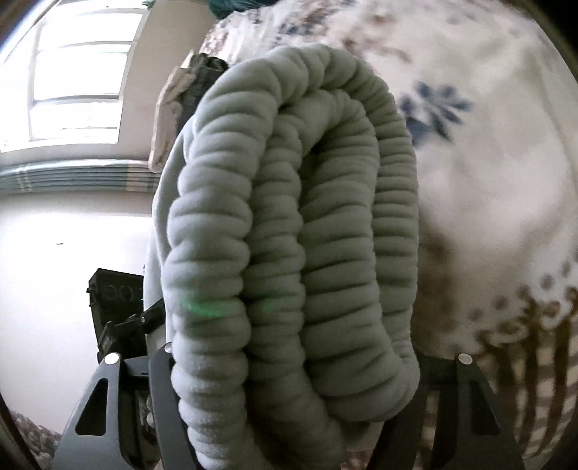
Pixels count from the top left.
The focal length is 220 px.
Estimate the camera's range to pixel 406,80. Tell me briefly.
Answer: From the lens, pixel 406,80 is about 79mm away.
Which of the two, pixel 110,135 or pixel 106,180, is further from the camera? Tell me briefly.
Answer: Of pixel 110,135 and pixel 106,180, the one sitting further away is pixel 106,180.
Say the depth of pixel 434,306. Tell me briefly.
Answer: Pixel 434,306 is at a depth of 86mm.
